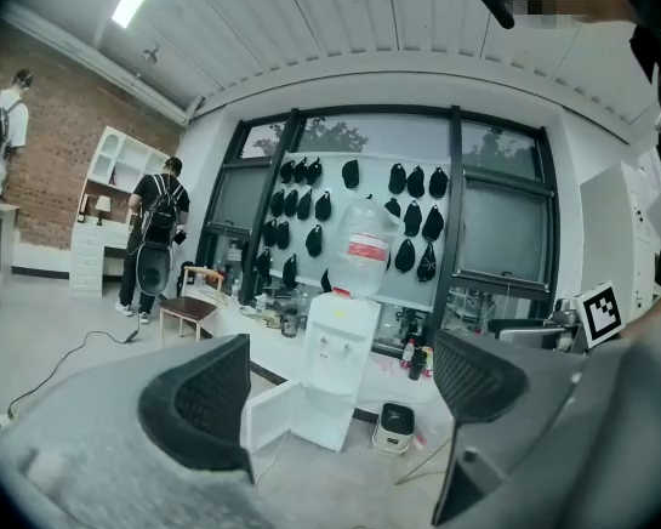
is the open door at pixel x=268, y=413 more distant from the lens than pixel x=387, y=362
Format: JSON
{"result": false}

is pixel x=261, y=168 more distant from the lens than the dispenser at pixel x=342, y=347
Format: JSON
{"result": true}

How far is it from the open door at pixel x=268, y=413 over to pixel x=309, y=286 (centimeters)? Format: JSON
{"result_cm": 105.5}

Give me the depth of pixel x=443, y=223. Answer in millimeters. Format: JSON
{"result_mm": 1198}

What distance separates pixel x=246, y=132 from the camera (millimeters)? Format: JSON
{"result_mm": 2102}

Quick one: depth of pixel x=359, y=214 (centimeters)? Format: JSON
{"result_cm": 80.3}

